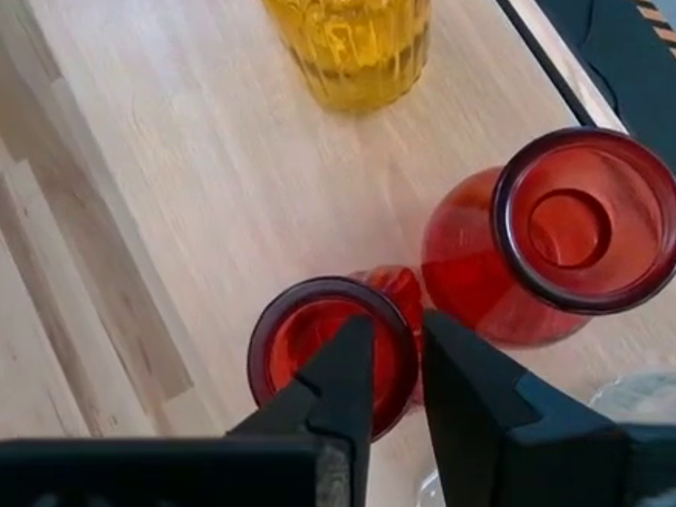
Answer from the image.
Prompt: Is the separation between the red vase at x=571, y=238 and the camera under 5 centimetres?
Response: No.

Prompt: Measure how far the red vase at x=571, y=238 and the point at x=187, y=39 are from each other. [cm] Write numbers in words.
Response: Twenty-one centimetres.

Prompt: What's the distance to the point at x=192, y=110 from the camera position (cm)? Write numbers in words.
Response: Twenty-four centimetres.

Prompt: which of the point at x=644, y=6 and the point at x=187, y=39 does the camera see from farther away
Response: The point at x=644, y=6.

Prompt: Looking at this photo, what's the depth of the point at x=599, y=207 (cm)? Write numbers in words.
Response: Twelve centimetres.

